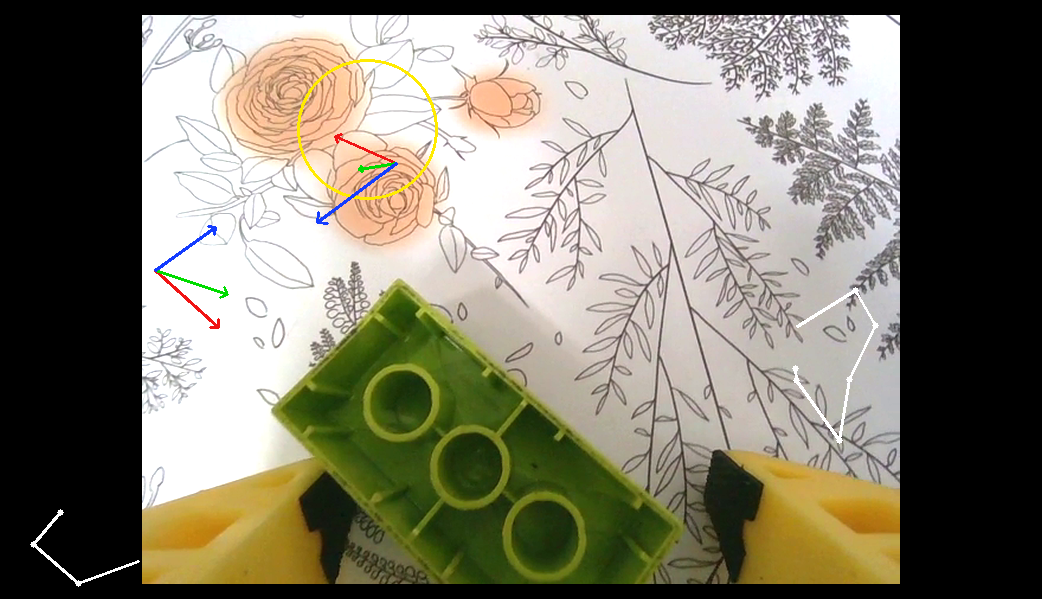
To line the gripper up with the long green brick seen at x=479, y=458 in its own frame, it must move 0.7 cm up.
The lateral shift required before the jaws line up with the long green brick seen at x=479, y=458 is 1.0 cm to the left.
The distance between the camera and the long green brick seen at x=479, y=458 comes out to 8.8 cm.
